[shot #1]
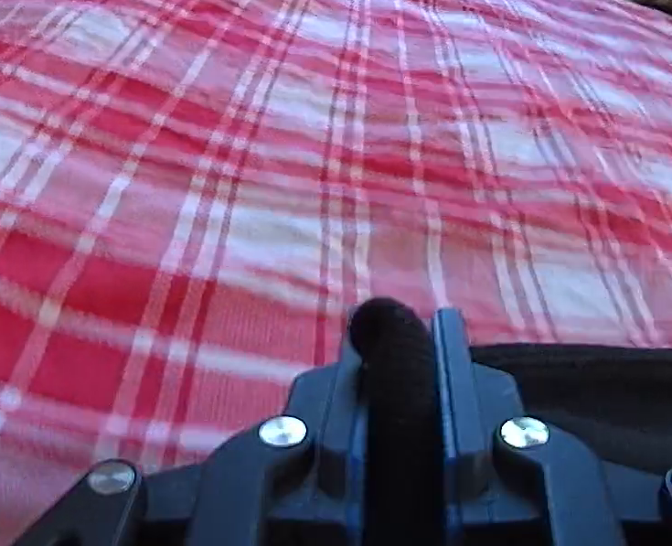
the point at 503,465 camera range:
8 cm
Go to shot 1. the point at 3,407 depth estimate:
15 cm
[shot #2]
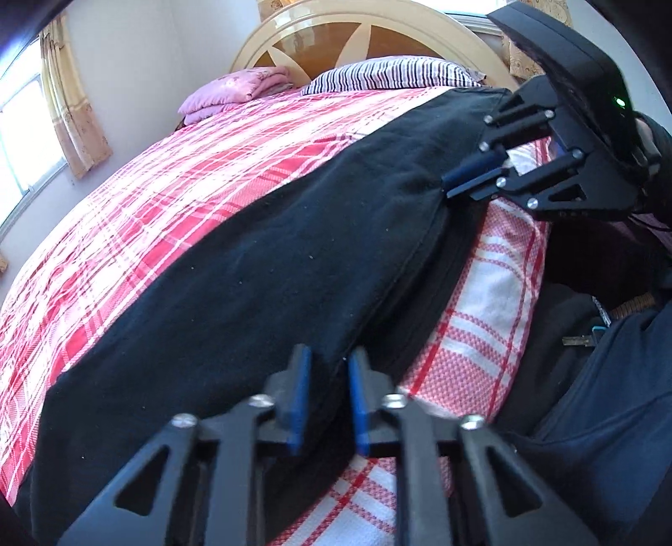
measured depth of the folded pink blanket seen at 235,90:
87 cm
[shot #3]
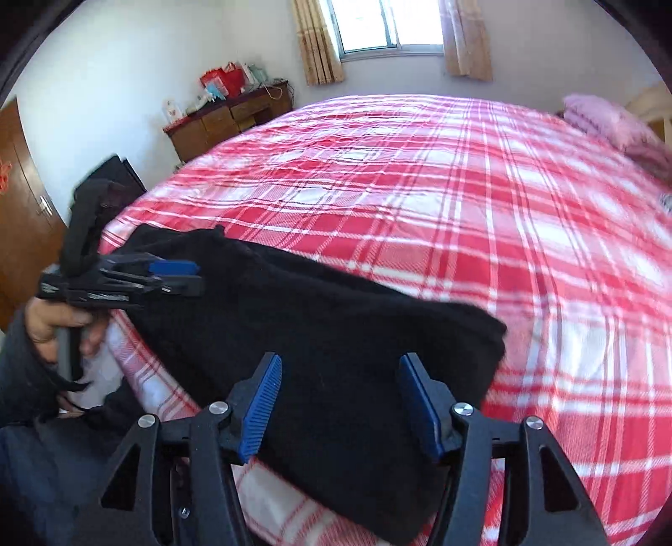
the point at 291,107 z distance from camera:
213 cm
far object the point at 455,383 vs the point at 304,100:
The point at 304,100
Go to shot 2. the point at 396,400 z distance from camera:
8 cm
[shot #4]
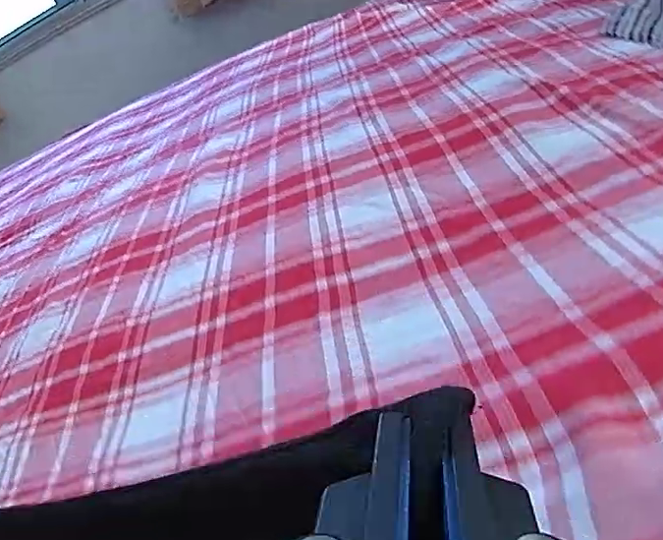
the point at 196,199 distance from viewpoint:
64 cm
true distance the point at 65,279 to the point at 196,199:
17 cm
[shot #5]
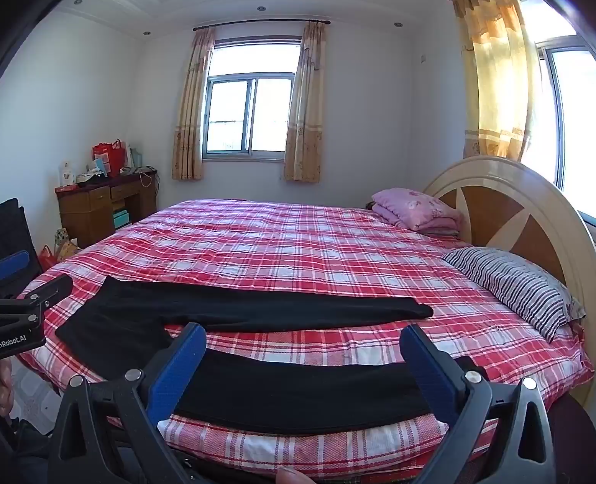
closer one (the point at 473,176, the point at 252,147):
The point at 473,176
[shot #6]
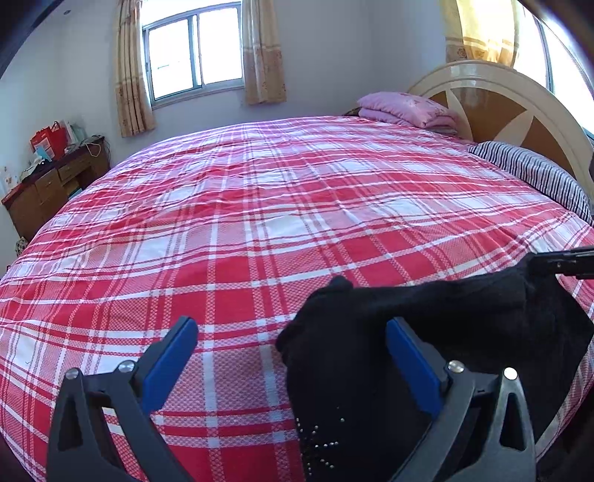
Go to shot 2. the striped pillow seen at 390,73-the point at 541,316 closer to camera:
The point at 541,316
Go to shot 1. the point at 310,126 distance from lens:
35 cm
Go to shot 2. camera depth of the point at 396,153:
20 cm
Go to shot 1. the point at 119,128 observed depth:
29 cm
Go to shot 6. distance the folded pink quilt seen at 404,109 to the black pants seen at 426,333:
125 cm
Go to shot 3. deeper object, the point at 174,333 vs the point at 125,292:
The point at 174,333
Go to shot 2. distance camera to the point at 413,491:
4 cm
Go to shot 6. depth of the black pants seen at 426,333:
10 cm
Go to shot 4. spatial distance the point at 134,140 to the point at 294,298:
78 cm
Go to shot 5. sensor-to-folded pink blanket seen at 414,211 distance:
121 cm
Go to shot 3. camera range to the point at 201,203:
44 cm
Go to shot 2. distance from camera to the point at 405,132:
22 cm
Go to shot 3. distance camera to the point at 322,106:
104 cm
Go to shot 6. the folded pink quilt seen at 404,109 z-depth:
91 cm
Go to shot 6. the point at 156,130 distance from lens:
171 cm
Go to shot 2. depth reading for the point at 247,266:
16 cm
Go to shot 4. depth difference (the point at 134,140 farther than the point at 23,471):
70 cm
